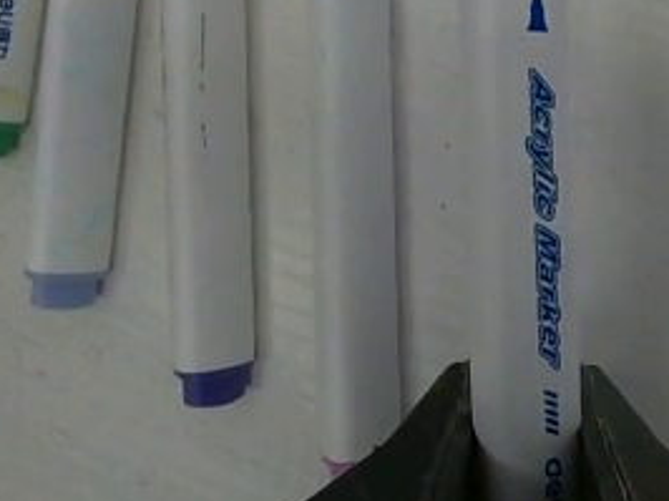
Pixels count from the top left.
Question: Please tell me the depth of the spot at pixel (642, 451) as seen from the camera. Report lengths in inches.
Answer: 4 in

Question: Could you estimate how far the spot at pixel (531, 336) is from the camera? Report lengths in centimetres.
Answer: 11 cm

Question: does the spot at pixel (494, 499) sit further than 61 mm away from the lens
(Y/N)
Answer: Y

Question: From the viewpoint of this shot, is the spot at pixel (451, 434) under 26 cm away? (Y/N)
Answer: Y

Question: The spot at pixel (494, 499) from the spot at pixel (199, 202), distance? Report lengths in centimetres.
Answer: 7 cm

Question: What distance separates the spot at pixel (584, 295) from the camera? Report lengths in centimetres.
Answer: 15 cm

